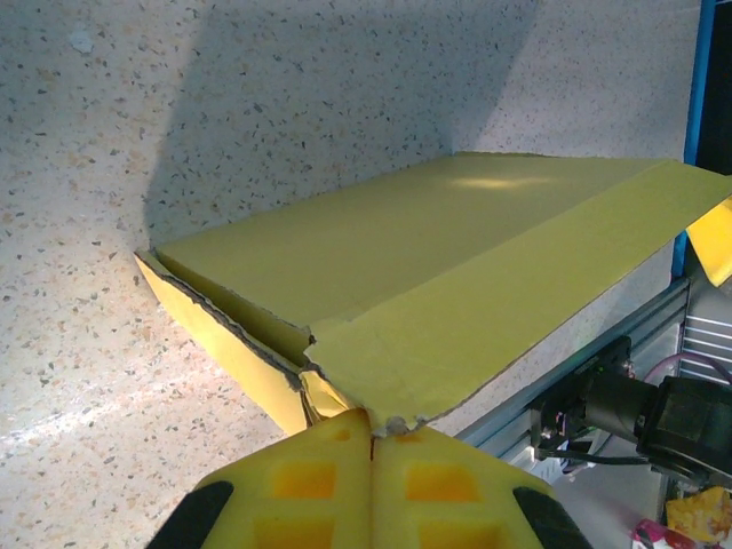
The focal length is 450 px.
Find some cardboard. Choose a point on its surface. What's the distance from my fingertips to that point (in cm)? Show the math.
Where the fingertips would meet: pixel (372, 437), depth ≈ 9.3 cm
Cardboard: pixel (384, 294), depth ≈ 11.8 cm
Forward = object depth − fingertip depth = 11.8 − 9.3 = 2.5 cm
Right of the fingertips ≈ 0.4 cm
Down from the fingertips ≈ -2.9 cm
Total distance = √(forward² + right² + down²) = √(2.5² + 0.4² + (-2.9)²) = 3.8 cm
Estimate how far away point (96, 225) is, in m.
0.179
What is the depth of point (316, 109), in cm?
23.2
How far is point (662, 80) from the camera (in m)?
0.487
